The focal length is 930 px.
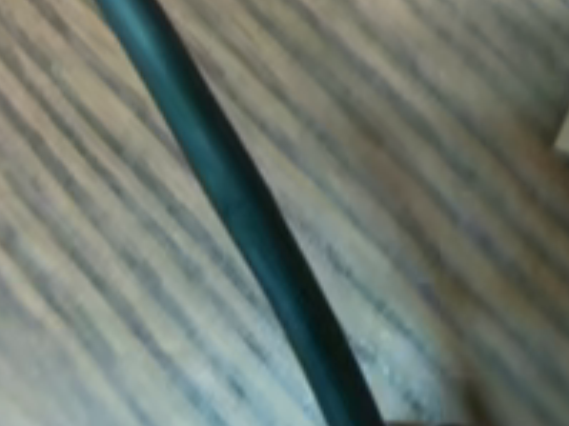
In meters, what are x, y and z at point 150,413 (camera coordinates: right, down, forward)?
(-0.015, 0.023, 0.111)

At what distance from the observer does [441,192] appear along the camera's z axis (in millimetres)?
104

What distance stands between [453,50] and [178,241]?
0.04 meters

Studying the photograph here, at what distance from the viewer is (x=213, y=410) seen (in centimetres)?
10.9

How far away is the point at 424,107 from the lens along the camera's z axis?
0.347 feet

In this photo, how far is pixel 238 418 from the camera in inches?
4.25

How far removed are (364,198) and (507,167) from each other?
1.7 centimetres

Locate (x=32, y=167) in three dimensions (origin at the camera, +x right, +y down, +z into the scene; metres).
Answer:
(-0.030, -0.006, 0.118)

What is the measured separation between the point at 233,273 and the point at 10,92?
0.04 meters

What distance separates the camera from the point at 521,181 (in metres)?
0.10

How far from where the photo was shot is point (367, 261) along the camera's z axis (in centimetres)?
10.6

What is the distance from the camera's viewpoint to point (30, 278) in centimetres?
11.6

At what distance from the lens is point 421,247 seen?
104 mm

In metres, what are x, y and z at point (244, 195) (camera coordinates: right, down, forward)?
(-0.003, -0.002, 0.084)

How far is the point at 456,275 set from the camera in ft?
0.34

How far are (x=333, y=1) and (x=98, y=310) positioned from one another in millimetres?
45
